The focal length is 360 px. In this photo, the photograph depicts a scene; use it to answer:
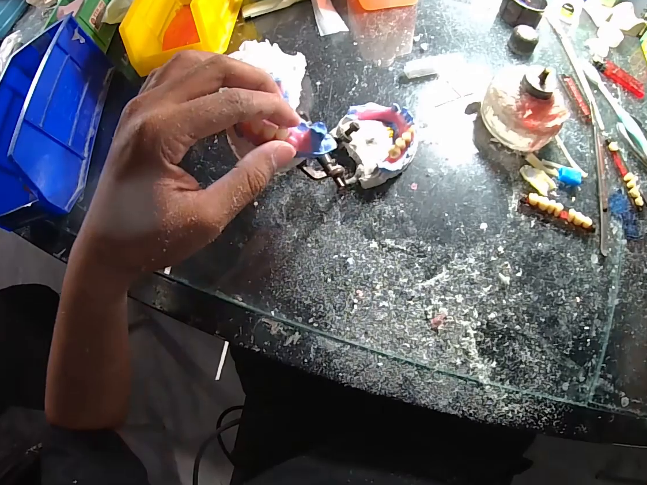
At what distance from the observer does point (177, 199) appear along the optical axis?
0.15m

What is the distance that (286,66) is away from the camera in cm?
29.0

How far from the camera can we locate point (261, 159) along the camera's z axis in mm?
170

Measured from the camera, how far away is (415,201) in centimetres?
28.5

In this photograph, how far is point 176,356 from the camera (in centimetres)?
104.8

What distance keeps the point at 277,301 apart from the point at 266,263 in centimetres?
3.2

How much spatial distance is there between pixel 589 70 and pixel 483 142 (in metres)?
0.19

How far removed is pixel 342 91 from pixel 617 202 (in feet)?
0.96

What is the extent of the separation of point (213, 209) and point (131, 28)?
0.969ft

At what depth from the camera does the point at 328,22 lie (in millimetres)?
336

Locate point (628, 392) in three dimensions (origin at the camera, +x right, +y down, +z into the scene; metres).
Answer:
(0.288, 0.137, 0.219)

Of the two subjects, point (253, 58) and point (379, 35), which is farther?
point (379, 35)

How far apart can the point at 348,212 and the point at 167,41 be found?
298 millimetres

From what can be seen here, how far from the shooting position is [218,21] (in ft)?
1.07

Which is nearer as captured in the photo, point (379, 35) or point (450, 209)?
point (450, 209)

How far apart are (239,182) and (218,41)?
0.28m

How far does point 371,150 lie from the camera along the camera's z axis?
0.924ft

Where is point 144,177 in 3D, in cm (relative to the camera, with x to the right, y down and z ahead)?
(-7.5, -2.8, 13.3)

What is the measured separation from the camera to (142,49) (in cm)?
31.1

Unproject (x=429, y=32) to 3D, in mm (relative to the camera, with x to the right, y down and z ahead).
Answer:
(109, -233, 325)
